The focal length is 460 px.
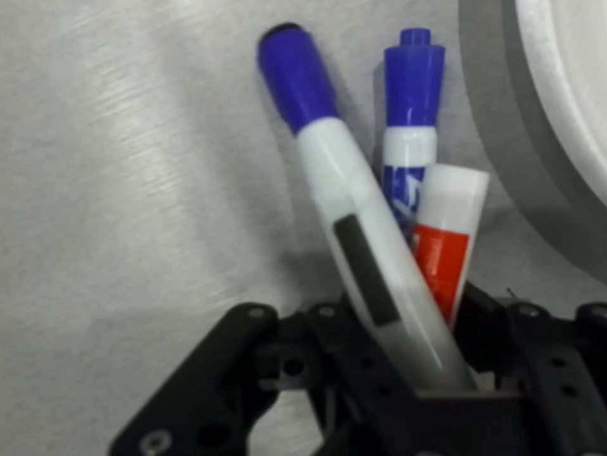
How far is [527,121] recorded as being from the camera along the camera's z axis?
0.155 m

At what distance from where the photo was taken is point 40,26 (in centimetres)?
15.1

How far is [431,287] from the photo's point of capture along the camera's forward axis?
0.130m

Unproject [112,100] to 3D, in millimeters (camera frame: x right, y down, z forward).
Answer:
(-63, -42, 155)

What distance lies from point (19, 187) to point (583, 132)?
0.178m

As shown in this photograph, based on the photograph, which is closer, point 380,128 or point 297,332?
point 297,332

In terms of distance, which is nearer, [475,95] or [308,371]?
[308,371]

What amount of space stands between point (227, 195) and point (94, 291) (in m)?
0.061

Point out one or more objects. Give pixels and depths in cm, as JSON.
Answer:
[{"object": "red-labelled marker", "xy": [442, 259], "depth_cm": 12.7}, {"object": "blue cap", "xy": [414, 88], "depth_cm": 13.1}, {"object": "blue-purple cap", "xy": [299, 80], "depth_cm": 13.2}]

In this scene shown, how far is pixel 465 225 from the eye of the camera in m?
0.125

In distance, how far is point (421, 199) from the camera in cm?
13.2

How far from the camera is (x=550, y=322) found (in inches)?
4.54

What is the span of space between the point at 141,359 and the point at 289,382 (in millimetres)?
91

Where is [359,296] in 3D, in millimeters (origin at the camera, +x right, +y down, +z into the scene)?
(15, 18, 123)

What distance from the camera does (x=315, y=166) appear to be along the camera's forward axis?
13.2cm

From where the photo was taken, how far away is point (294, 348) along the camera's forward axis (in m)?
0.110

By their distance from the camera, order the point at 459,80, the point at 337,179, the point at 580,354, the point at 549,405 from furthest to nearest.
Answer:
the point at 459,80 > the point at 337,179 > the point at 580,354 > the point at 549,405

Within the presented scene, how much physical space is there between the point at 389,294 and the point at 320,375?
27mm
